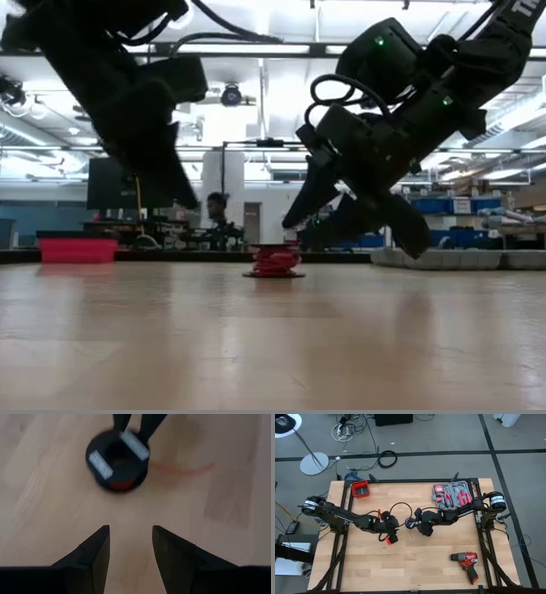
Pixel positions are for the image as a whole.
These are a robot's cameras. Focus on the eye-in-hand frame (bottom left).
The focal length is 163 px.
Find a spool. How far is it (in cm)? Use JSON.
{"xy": [118, 459], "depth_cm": 17.0}
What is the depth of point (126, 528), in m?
0.178
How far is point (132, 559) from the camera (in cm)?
16.8
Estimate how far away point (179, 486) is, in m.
0.185
